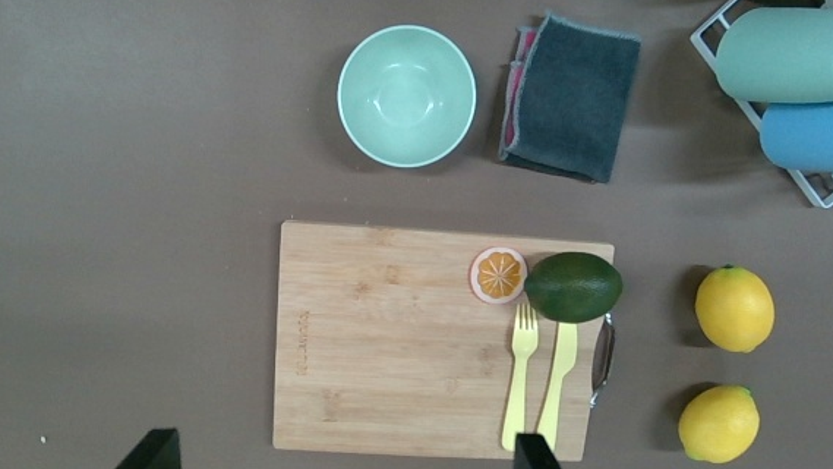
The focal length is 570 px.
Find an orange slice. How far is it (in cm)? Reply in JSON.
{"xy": [498, 270], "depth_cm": 55.9}
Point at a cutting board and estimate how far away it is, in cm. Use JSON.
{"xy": [394, 361], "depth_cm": 57.6}
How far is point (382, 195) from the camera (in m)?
0.558
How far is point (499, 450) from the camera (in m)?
0.601
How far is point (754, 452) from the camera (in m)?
0.620
